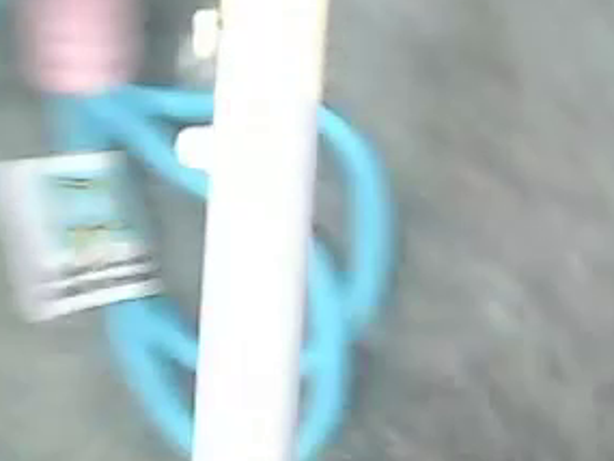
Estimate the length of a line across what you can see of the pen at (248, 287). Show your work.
Physical size ≈ 1.3 cm
Endpoints: (203, 284), (304, 291)
Apparent size = √((304 - 203)² + (291 - 284)²) = 101 px
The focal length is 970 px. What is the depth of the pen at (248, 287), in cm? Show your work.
Distance = focal length × physical size / apparent size = 970 × 1.3 / 101 = 12.5 cm
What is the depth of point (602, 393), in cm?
21.9
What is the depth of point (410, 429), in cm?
21.0
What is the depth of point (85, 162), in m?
0.20
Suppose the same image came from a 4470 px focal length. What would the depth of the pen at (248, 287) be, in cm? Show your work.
Distance = focal length × physical size / apparent size = 4470 × 1.3 / 101 = 57.5 cm
